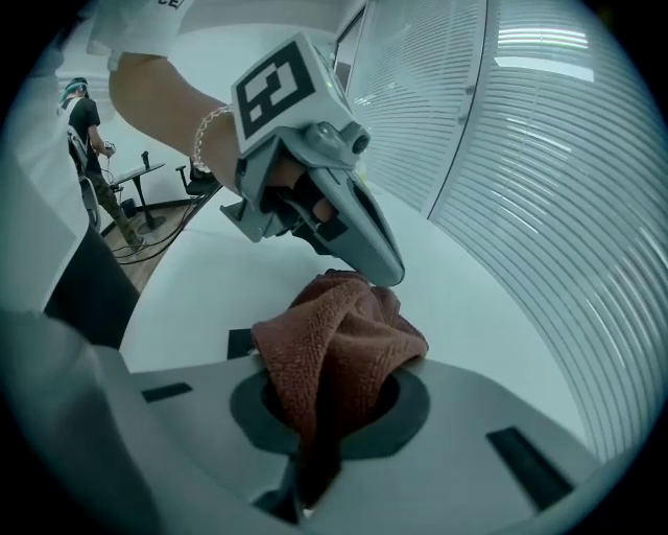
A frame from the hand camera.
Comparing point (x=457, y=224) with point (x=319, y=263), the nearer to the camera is point (x=319, y=263).
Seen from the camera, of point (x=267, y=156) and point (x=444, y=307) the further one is point (x=444, y=307).
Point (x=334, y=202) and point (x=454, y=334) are 225mm apart.
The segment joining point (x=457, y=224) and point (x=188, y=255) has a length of 630mm.
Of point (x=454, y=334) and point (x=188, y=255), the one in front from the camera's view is point (x=454, y=334).
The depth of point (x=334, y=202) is 93mm.
